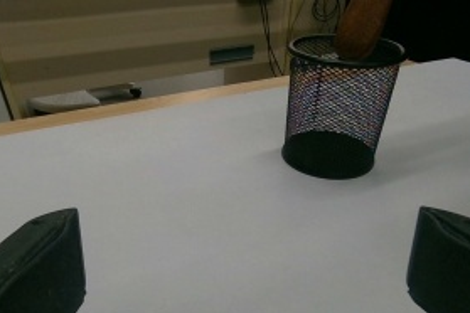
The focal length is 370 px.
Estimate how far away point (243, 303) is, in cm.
20.3
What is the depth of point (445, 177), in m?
0.307
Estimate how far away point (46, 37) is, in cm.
123.8
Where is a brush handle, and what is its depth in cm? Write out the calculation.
Position in the image: (363, 21)
Edge pixels: (341, 21), (380, 34)
Size in pixels = √((380 − 341)² + (34 − 21)²) = 41 px
True size ≈ 3.0 cm
Depth = focal length × true size / size in pixels = 370 × 3.0 / 41 = 27.1 cm
